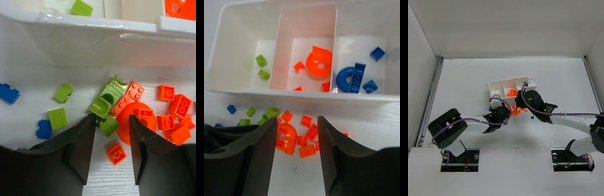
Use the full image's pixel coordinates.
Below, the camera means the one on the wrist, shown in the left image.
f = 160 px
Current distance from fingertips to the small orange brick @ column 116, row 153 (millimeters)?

38 millimeters

